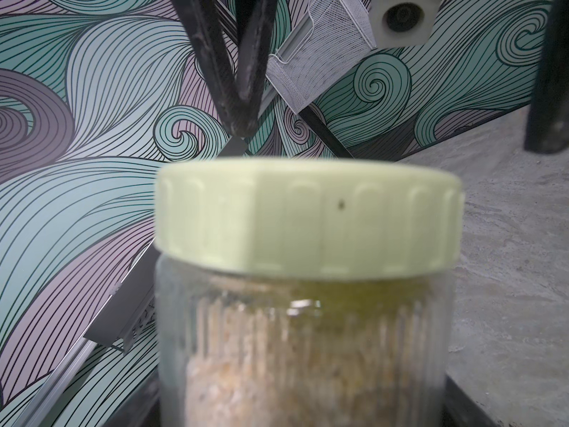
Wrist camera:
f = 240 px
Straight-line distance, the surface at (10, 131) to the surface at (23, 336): 0.324 m.
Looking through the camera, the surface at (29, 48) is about 0.468 m away.
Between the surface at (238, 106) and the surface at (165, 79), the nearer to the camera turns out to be the surface at (238, 106).
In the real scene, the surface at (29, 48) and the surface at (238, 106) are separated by 0.641 m, point to point.
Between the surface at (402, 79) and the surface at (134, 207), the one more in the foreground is the surface at (134, 207).
